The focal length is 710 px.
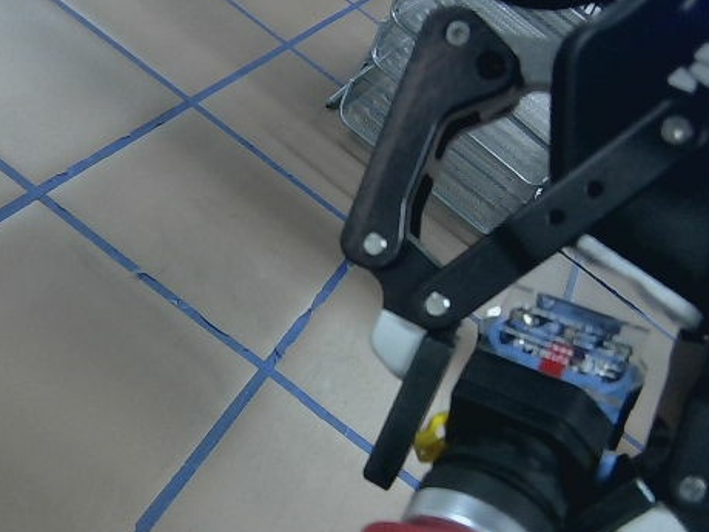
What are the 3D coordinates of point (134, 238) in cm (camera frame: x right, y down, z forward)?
(-18.6, -2.4, 59.9)

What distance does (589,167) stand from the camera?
0.153 meters

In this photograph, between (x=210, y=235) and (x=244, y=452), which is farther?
(x=210, y=235)

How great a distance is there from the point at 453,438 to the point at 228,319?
446 mm

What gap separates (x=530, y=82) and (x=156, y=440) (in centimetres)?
40.3

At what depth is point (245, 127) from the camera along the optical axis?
0.782 metres

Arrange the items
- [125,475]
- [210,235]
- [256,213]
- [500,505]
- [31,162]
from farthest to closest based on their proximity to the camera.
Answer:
[256,213]
[210,235]
[31,162]
[125,475]
[500,505]

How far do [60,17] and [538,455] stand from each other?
0.744 metres

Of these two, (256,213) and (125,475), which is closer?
(125,475)

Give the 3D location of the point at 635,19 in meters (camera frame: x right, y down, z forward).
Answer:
(0.056, -0.049, 0.149)

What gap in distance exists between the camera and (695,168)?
0.150 meters

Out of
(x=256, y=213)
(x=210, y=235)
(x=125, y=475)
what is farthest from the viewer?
(x=256, y=213)

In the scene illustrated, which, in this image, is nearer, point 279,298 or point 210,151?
point 279,298

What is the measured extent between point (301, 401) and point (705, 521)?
0.442 meters

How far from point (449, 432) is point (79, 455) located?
14.12 inches

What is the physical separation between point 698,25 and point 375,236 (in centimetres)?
7.8

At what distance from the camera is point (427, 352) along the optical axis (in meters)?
0.167

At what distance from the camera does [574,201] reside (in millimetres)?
154

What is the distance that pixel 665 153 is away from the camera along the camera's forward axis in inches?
5.89

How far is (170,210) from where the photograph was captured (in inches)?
25.24

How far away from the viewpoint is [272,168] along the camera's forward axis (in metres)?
0.759

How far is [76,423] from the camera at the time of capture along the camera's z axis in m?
0.466

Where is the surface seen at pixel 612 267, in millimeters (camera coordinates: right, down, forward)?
(54, 0, 153)
